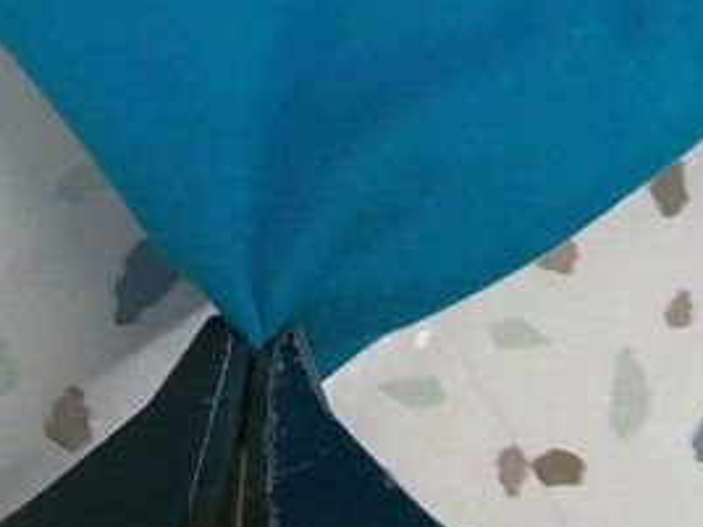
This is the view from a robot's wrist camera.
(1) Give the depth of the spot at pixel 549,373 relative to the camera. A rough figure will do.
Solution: 23 cm.
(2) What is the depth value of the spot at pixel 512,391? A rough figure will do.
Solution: 23 cm.
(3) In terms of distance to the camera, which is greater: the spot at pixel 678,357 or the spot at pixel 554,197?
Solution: The spot at pixel 678,357.
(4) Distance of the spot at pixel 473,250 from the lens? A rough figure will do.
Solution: 19 cm.
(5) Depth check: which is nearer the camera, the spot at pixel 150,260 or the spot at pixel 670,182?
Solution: The spot at pixel 150,260.
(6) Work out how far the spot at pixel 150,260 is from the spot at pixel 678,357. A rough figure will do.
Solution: 13 cm.
